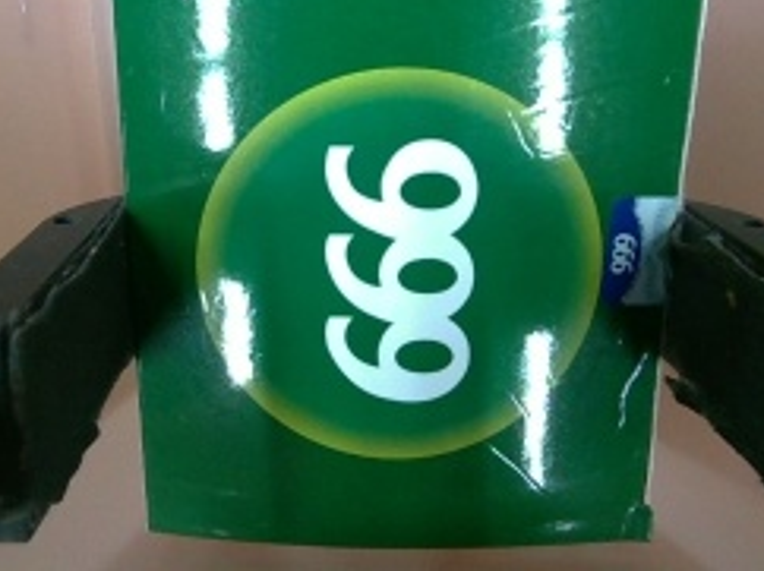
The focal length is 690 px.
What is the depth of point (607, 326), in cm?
9.1
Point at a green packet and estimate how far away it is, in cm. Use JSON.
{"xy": [405, 99], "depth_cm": 8.5}
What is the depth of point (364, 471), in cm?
9.5
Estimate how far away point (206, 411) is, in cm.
9.5
